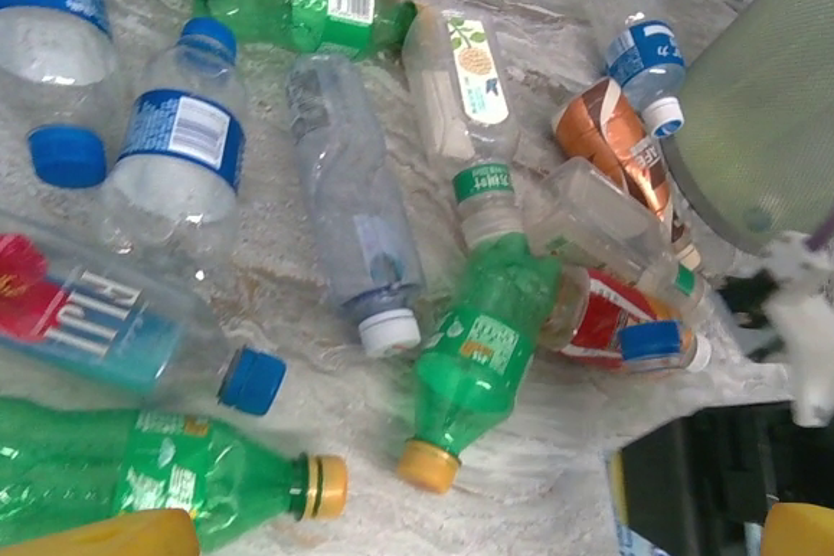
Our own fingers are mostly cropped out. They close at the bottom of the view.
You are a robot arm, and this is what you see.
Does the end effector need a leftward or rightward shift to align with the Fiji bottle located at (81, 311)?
Left, as far as I can tell.

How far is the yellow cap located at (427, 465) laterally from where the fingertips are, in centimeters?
About 2.4 cm left.

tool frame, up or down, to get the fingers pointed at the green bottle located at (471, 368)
Move the gripper down.

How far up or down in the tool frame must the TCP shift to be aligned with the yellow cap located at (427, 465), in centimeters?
Move 11.5 cm down.

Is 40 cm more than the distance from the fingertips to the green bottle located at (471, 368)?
yes

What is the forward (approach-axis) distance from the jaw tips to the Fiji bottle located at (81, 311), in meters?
0.141 m forward.

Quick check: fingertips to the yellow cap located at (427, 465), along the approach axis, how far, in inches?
Roughly 6.3 in ahead of the tips.

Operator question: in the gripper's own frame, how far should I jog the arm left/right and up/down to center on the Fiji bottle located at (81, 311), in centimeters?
Move 16.3 cm left and 2.3 cm down.

